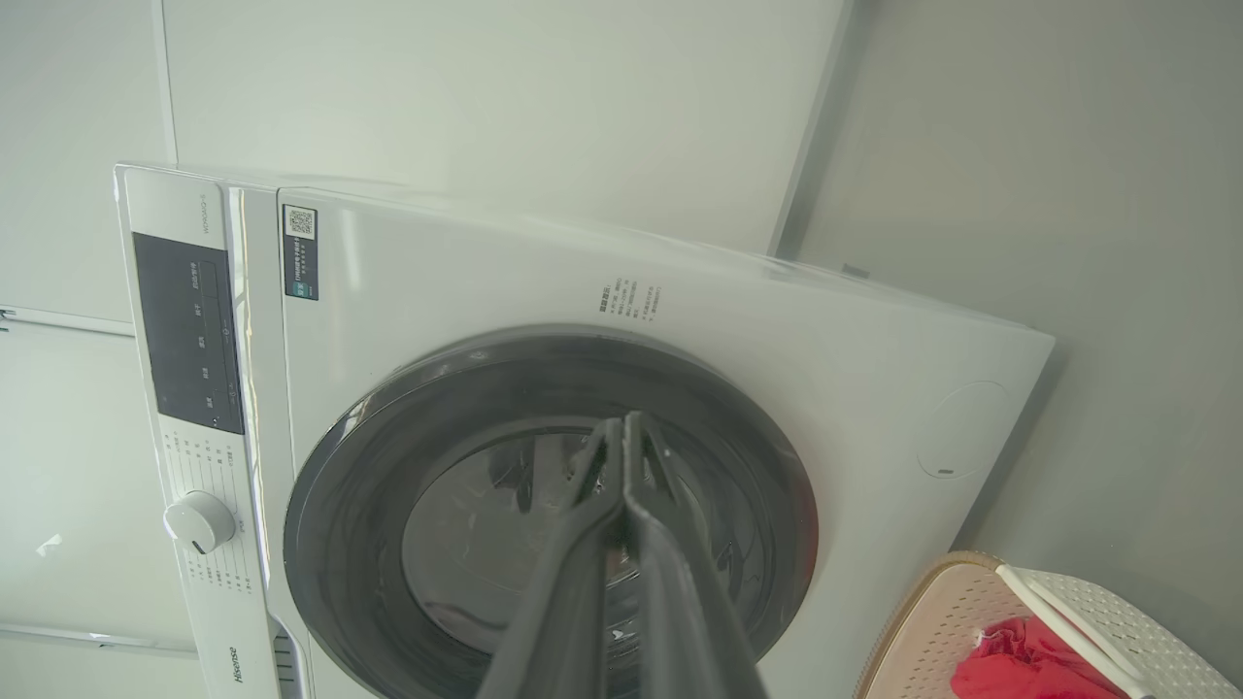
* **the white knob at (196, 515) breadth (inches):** 1.9
